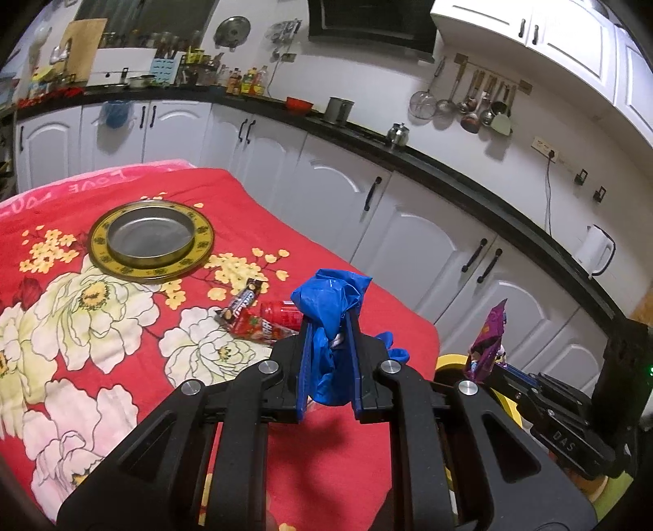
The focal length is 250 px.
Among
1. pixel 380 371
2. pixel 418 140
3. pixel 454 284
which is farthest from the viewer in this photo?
pixel 418 140

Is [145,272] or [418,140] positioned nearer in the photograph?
[145,272]

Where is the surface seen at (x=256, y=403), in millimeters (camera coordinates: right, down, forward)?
(-20, 40, 60)

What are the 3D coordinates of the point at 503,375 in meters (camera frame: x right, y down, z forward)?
(0.131, 0.085, 0.136)

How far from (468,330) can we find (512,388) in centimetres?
71.5

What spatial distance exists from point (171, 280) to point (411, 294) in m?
0.763

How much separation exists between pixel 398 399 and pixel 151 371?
0.686 feet

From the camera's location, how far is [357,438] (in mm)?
190

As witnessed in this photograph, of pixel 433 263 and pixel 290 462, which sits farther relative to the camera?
pixel 433 263

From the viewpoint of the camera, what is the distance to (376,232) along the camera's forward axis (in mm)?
855

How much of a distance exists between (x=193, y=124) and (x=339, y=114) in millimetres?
870

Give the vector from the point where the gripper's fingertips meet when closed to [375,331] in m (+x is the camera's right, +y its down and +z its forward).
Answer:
(0.066, 0.060, 0.190)

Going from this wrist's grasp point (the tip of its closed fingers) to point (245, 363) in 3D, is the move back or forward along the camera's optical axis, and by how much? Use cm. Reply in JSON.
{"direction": "forward", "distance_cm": 8.8}

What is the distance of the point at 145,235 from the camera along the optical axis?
0.294m

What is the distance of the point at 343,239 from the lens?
3.105ft

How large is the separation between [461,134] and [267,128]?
3.129ft

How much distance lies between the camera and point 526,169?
86.4 centimetres

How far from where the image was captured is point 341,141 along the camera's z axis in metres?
0.832

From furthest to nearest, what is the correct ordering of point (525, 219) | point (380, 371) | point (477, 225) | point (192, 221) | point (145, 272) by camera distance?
point (525, 219) → point (477, 225) → point (192, 221) → point (145, 272) → point (380, 371)

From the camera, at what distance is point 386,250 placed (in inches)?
33.58

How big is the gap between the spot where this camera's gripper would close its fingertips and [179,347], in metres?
0.161

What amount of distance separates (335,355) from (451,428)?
0.059 meters

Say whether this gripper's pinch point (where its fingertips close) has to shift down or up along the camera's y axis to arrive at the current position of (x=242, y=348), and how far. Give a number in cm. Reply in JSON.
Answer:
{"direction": "down", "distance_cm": 5.4}

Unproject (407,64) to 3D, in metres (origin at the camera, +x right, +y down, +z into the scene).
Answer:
(0.451, -1.081, 1.027)

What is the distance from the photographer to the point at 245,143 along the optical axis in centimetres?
112.8

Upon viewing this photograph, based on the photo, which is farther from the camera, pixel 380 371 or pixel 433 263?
pixel 433 263

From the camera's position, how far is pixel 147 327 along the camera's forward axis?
193 millimetres
